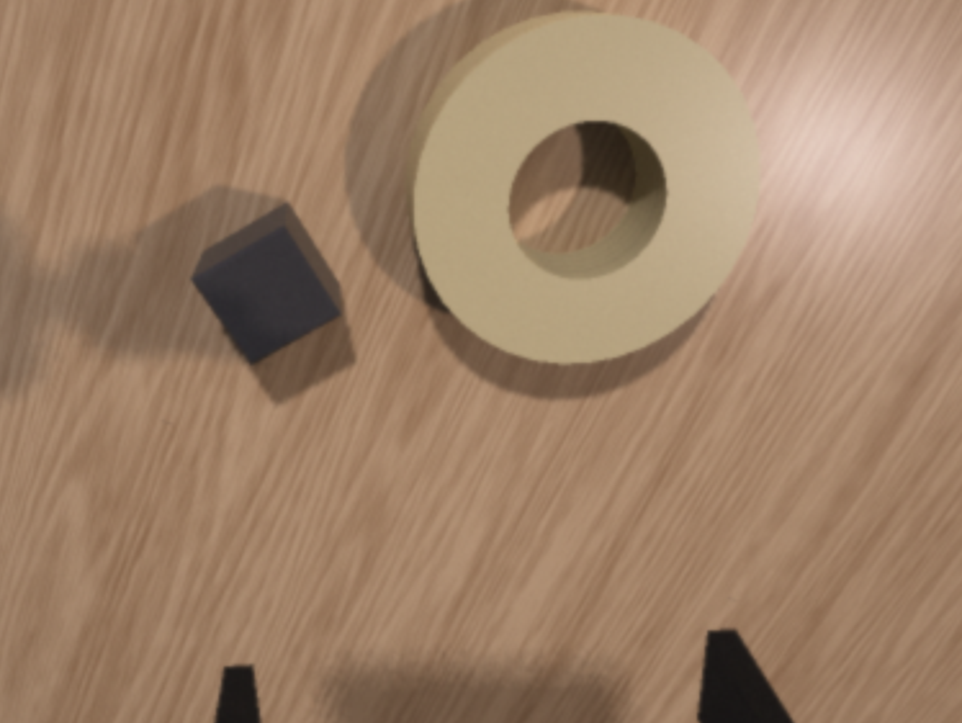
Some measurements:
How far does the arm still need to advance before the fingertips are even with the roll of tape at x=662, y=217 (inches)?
3.1 inches from the fingertips.

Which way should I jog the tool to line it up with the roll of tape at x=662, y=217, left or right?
Hmm, right.

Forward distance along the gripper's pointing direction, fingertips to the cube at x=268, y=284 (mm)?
Approx. 75 millimetres.

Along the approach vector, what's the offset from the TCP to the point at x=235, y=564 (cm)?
The point at x=235, y=564: 9.7 centimetres.

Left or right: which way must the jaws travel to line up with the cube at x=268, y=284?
Left, judging by the image.

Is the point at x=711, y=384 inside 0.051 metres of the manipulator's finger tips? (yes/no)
No

